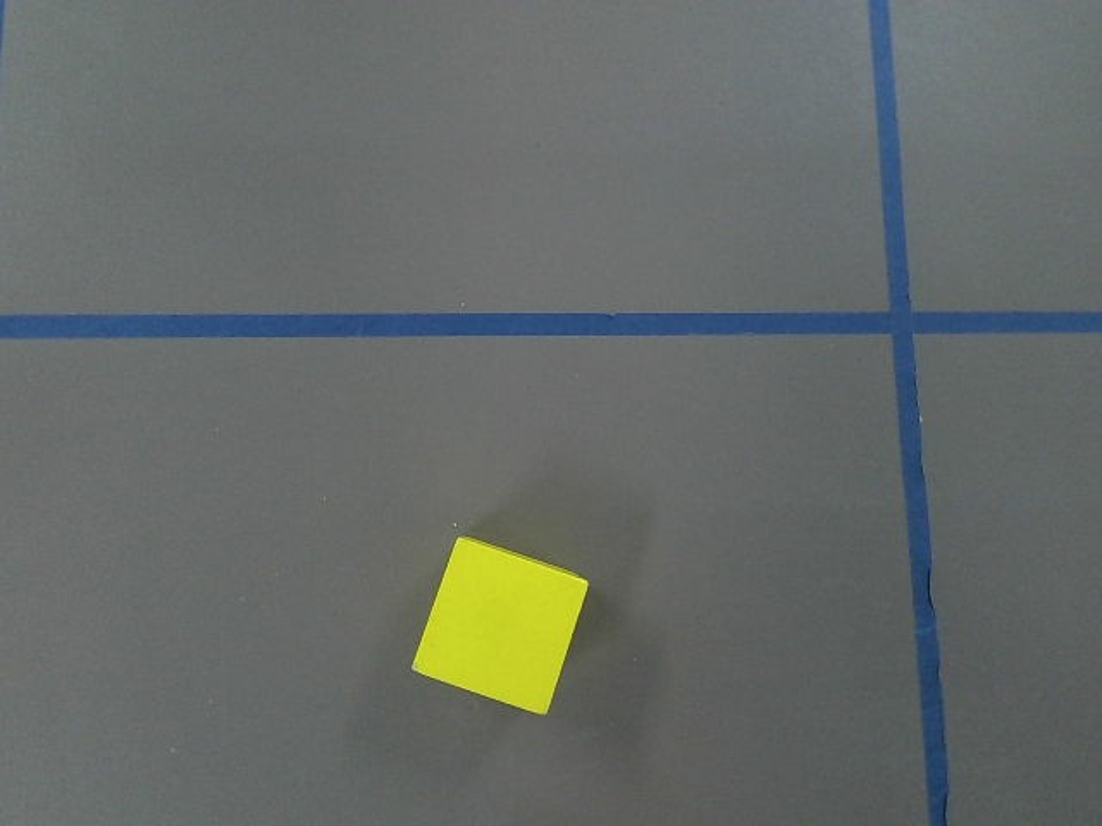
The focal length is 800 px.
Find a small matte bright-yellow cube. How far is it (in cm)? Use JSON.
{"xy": [507, 610], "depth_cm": 28.7}
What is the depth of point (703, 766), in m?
0.333
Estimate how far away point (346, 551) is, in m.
0.332
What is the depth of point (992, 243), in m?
0.371
